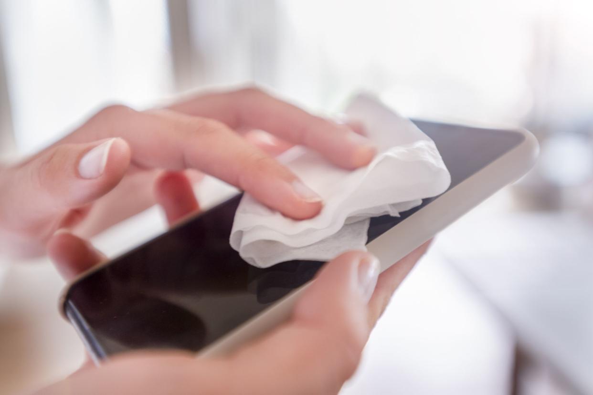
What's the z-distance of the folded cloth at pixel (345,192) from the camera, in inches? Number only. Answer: 7.8
